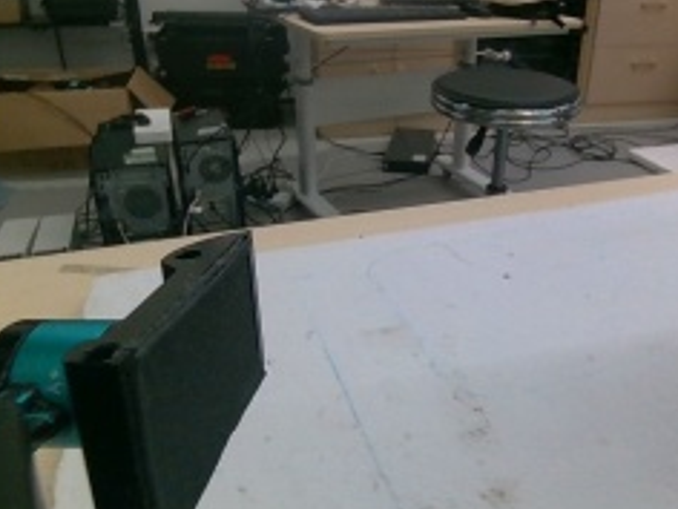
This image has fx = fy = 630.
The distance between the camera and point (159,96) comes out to 268 centimetres.
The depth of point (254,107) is 287 centimetres.
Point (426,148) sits 253 centimetres from the camera.
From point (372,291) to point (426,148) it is 217 centimetres.
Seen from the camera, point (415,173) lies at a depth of 242 centimetres.
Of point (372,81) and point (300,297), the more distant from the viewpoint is point (372,81).
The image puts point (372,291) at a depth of 43 centimetres.
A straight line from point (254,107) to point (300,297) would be 256 centimetres long.
